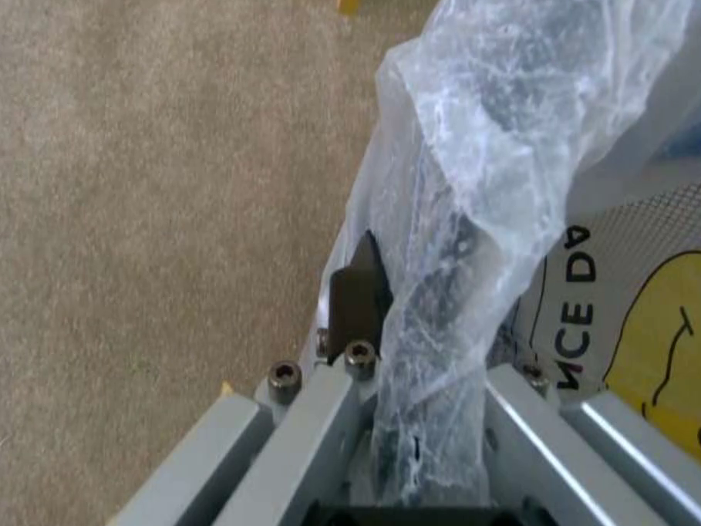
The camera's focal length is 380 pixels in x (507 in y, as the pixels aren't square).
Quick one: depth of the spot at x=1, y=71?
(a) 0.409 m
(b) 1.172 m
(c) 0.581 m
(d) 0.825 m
a
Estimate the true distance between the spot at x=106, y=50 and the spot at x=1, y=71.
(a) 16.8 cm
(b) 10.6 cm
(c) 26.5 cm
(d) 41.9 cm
b
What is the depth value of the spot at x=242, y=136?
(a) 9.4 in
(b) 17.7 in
b
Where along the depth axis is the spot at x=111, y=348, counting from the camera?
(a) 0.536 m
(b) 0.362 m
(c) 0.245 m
b
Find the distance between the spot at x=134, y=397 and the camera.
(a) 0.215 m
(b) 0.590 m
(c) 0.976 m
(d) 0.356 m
d
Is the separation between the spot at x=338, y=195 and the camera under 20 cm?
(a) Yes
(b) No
b
